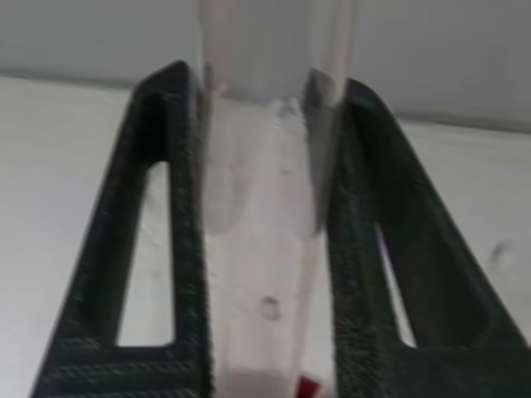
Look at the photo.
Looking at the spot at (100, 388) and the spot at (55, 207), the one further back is the spot at (55, 207).
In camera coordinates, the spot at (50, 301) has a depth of 35.5 cm.
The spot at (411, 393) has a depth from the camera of 7.9 cm.
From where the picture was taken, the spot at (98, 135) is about 40.8 cm away.
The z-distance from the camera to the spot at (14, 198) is 38.6 cm.
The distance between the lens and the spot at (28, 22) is 39.4 cm.
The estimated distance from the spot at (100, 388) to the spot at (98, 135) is 34.0 cm.
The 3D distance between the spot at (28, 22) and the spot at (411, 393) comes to 35.7 cm.
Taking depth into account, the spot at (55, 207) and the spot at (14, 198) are 2.1 cm apart.
